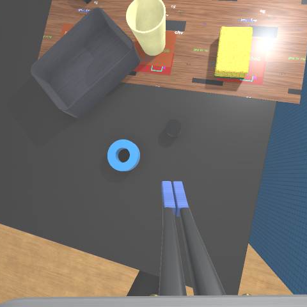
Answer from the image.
what is distance of pixel (101, 259) to the camera
I need it in millimeters. No need to be exact. Just the number.
1230
Camera-to-pixel (15, 76) range in millimeters? No need to be exact. Just the number.
527
Depth reading at the sponge at (233, 52) in millimeters? No need to be exact. Just the number.
409
What's the distance to the cup at (147, 20) from the camera position in millimeters? No need to be exact. Just the number.
435
What depth does the camera see pixel (84, 159) at in millimeters? No need to be exact. Just the number.
473
Along the viewing direction, how far away is the bin at (85, 63) in millimeters? No need to be exact. Just the number.
493
